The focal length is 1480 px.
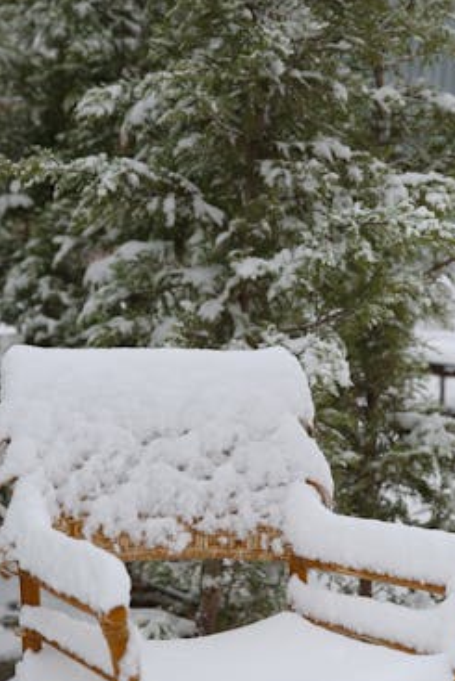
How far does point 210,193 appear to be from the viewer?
4435 millimetres

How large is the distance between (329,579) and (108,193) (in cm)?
139

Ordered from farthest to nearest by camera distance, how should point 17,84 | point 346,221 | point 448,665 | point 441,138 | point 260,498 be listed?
point 17,84, point 441,138, point 346,221, point 260,498, point 448,665

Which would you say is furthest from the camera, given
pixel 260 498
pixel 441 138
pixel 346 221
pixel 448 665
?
pixel 441 138

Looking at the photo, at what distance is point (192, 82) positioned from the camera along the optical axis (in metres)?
4.08

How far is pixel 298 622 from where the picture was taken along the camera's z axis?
9.18 ft

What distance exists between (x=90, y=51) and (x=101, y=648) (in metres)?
3.09

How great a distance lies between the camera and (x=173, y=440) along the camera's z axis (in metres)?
2.81

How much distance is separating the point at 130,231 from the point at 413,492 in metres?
1.23

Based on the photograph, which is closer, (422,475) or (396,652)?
(396,652)

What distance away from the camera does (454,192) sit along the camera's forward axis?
4.25 m

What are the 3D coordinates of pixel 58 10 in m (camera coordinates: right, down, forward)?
(-0.56, -1.09, 5.02)

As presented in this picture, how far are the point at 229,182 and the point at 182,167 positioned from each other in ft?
0.52

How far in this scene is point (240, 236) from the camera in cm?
430

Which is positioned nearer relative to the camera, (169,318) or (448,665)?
(448,665)

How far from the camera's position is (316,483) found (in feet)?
9.37

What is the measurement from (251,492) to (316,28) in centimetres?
179

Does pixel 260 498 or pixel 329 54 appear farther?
pixel 329 54

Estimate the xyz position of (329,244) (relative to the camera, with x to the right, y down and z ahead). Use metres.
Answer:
(0.28, -0.26, 4.03)

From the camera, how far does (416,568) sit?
2481mm

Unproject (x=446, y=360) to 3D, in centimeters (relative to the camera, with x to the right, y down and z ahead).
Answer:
(149, 14, 1005)

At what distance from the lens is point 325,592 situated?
280cm

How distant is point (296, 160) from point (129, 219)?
0.56m
